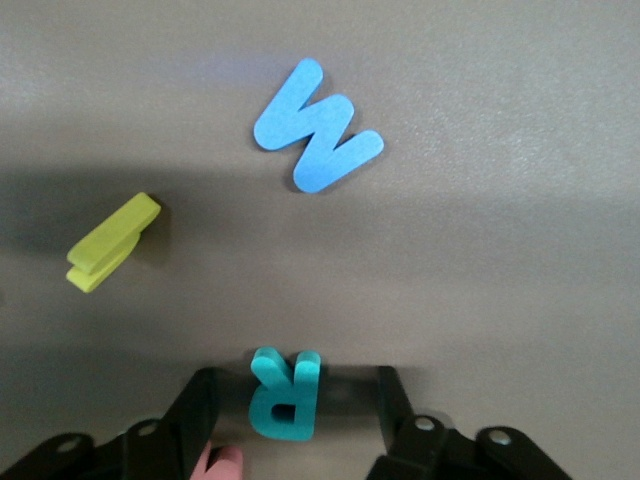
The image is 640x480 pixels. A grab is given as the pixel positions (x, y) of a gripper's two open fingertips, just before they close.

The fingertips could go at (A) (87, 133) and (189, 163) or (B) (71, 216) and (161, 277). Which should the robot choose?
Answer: B

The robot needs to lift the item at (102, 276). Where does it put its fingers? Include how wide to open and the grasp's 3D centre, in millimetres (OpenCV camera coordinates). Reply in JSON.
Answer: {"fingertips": [[84, 212], [158, 268]], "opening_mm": 32, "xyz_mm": [-70, 0, 135]}

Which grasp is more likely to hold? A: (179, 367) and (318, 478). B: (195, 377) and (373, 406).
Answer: B

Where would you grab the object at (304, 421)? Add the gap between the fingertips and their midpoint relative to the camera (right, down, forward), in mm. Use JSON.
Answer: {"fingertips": [[214, 378], [354, 407]], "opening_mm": 55, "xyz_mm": [-15, 59, 149]}

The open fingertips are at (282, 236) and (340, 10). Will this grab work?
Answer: Yes

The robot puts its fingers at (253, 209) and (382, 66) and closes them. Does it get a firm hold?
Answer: Yes

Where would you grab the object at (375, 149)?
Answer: [[256, 187], [372, 81]]

